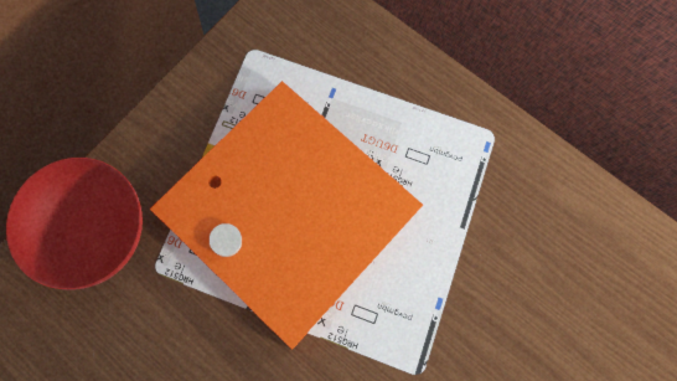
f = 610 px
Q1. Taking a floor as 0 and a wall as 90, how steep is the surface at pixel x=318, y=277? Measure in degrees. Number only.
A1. 0

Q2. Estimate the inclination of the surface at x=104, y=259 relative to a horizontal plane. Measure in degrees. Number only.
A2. 35

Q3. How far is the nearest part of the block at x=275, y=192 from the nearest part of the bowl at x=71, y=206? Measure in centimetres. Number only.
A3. 1.2

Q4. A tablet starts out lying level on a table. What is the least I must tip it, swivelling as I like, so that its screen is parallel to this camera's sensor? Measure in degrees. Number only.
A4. 15

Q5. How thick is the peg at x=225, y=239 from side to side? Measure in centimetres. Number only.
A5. 3.5

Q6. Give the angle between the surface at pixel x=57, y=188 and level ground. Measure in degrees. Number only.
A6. 52

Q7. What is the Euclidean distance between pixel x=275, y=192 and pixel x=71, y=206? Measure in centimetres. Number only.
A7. 23.9

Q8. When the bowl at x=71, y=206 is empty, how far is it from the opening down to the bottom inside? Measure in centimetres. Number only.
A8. 6.0

